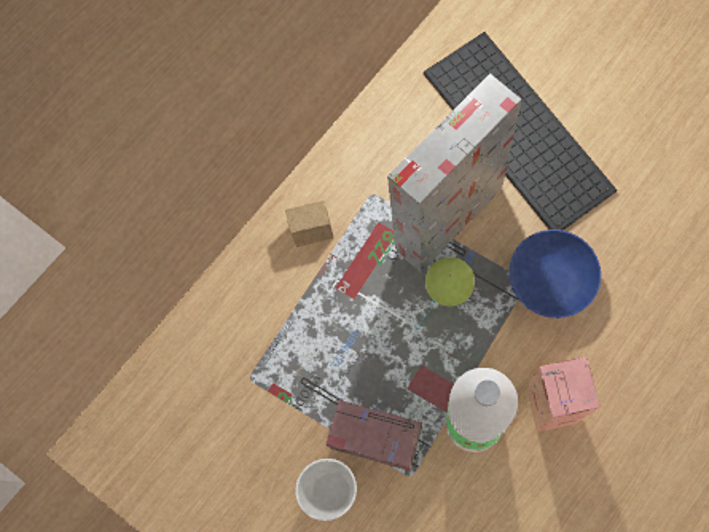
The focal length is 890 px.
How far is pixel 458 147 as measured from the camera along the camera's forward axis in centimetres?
114.5

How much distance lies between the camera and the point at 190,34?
2623 mm

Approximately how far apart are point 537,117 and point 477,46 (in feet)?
0.528

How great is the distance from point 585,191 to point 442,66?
322mm

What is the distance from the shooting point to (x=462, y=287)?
134.6cm

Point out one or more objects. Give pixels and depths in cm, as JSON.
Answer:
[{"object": "box", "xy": [563, 394], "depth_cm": 117.2}, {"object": "bowl", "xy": [555, 273], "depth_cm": 140.2}]

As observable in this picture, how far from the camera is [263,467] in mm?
1356

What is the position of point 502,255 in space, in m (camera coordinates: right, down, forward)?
(0.238, -0.017, 1.422)

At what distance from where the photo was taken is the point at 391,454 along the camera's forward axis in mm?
1268

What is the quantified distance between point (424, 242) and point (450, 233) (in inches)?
3.99

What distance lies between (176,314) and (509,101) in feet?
2.047

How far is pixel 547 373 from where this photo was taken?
46.53 inches

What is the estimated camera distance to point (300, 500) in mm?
1266

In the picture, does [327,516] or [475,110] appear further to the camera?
[327,516]

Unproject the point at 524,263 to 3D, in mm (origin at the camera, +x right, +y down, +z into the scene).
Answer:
(270, -4, 1399)

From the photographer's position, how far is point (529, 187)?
1.434m

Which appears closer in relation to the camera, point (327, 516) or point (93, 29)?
point (327, 516)

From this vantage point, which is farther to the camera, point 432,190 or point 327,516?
point 327,516
